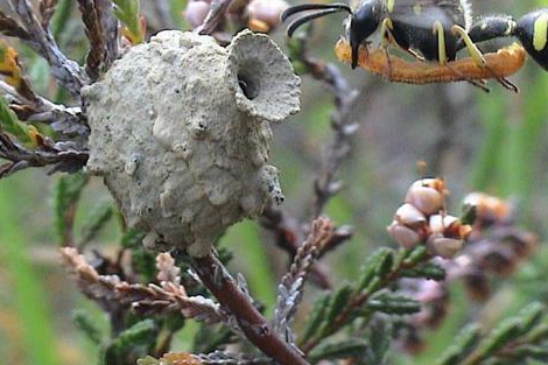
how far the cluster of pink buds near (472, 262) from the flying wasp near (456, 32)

0.033 m

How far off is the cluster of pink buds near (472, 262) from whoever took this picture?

0.103 m

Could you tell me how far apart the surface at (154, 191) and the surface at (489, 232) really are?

0.045 m

